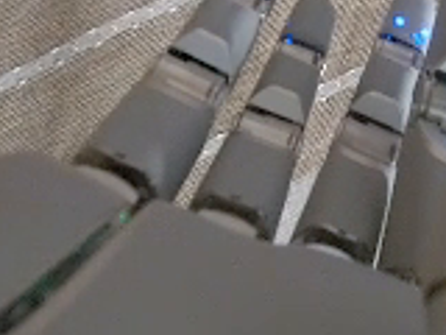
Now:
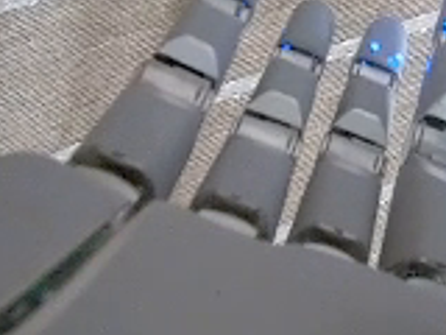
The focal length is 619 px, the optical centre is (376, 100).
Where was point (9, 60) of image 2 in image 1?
out of view
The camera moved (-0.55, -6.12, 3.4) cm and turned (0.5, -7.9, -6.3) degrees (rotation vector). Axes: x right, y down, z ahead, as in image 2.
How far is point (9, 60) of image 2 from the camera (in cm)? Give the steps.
In image 1: out of view, so can't triangulate
Depth by eye: about 43.6 cm
